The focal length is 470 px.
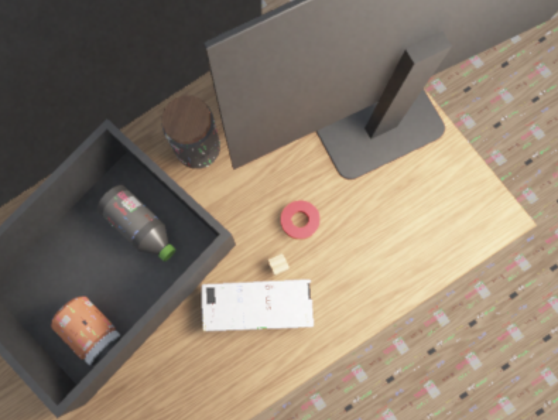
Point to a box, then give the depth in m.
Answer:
[257,306], 0.820 m

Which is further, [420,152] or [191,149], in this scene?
[420,152]

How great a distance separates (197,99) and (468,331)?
1.233 m

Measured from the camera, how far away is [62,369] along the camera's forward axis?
2.672ft

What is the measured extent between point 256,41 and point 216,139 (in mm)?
400

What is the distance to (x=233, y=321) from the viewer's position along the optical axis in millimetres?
813

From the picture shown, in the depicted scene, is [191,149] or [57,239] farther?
[57,239]

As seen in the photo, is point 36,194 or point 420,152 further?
point 420,152

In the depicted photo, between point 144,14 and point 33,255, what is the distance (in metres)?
0.660

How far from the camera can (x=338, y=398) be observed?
4.987ft

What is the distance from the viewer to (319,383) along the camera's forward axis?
1528 millimetres

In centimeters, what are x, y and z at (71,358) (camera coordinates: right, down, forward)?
(-38.3, 27.3, 82.0)

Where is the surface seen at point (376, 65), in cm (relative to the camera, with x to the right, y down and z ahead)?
(13.0, -19.5, 67.3)

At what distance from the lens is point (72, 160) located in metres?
0.783

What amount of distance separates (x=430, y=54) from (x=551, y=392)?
1.345 metres

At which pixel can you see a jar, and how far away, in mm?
(191,132), 775 mm

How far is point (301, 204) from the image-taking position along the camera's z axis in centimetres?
88.0

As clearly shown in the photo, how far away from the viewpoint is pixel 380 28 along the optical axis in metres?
0.576

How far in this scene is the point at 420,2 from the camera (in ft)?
1.850
